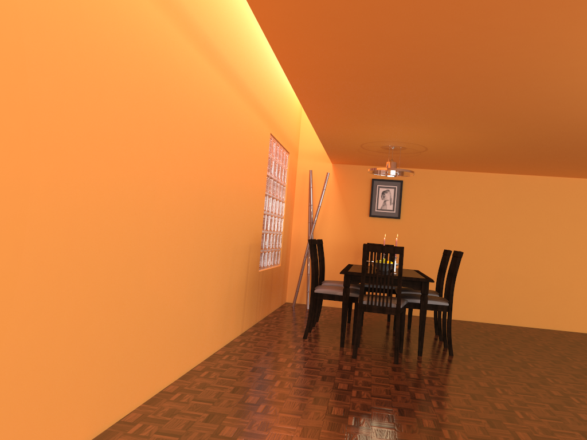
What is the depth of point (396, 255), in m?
4.086
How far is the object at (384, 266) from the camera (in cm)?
437.5
